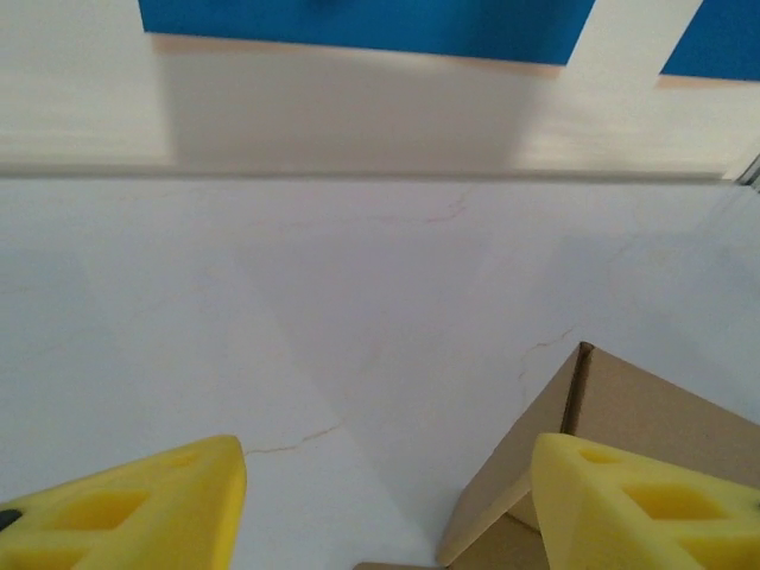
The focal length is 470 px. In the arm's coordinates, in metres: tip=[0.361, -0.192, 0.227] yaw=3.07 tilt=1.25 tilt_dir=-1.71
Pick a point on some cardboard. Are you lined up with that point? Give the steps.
Cardboard: pixel (600, 398)
Going straight down, the gripper lands: below the picture
Error right in the picture ≈ 0.089 m
Error up in the picture ≈ 0.050 m
Picture right, in the arm's axes = (cos(yaw), sin(yaw)) = (cos(3.07), sin(3.07)) = (-0.997, 0.072)
Picture up, in the arm's axes = (-sin(yaw), cos(yaw)) = (-0.072, -0.997)
Move = error right × picture right + error up × picture up = 0.089 × (-0.997, 0.072) + 0.050 × (-0.072, -0.997) = (-0.092, -0.043) m
Target = tip + move = (0.361, -0.192) + (-0.092, -0.043) = (0.269, -0.235) m
Length of the move = √((-0.092)² + (-0.043)²) = 0.102 m
Lined up (within 0.02 m)? 0.102 ≥ 0.02, so no
